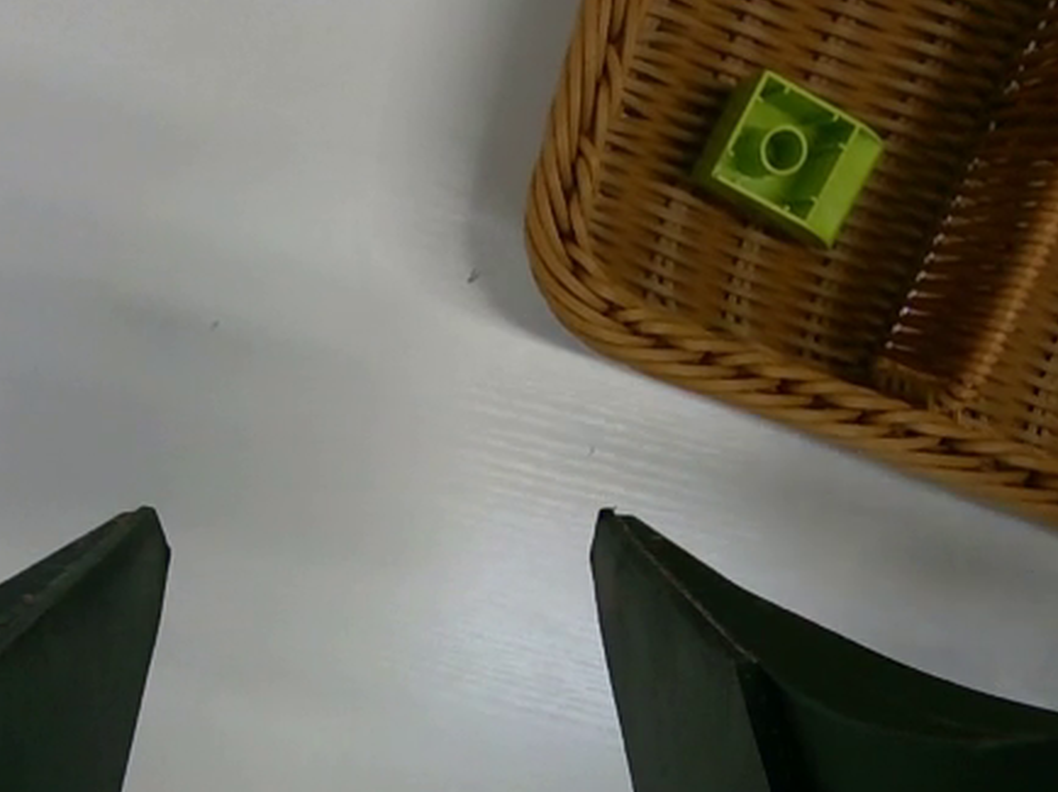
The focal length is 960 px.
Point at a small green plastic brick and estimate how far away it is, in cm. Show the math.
Position in the image: (786, 157)
Endpoints: (758, 215), (820, 99)
Apparent size = √((820 - 758)² + (215 - 99)²) = 132 px
Real size ≈ 3.4 cm
Depth = focal length × real size / apparent size = 960 × 3.4 / 132 = 24.7 cm
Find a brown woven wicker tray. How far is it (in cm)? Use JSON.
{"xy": [986, 335], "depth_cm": 24.0}
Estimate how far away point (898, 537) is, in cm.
31.5
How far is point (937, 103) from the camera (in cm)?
28.1
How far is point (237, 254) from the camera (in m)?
0.291
